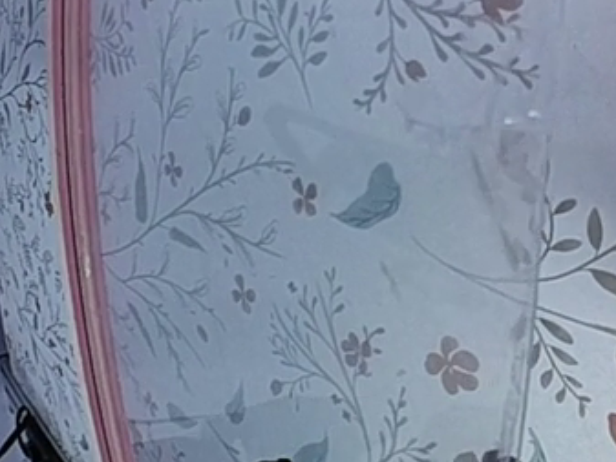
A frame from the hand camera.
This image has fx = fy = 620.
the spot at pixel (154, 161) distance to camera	265 mm
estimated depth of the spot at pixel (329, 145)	178 mm
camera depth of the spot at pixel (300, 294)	202 mm
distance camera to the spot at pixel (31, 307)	492 mm
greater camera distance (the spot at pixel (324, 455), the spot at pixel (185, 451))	the spot at pixel (185, 451)
